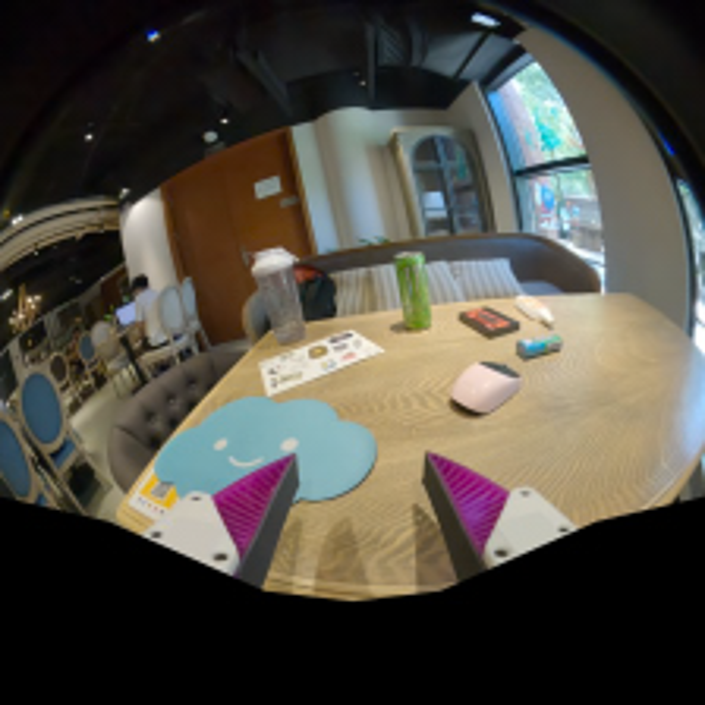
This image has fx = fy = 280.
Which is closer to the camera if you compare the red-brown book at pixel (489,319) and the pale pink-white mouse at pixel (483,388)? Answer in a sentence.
The red-brown book at pixel (489,319) and the pale pink-white mouse at pixel (483,388) differ in depth, and the closer of them is the pale pink-white mouse.
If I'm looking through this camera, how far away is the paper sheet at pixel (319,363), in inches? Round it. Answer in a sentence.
The paper sheet at pixel (319,363) sits 20 inches from the camera.
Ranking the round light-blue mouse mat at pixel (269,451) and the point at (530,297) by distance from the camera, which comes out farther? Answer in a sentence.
Between the round light-blue mouse mat at pixel (269,451) and the point at (530,297), the object deeper in the scene is the point at (530,297).
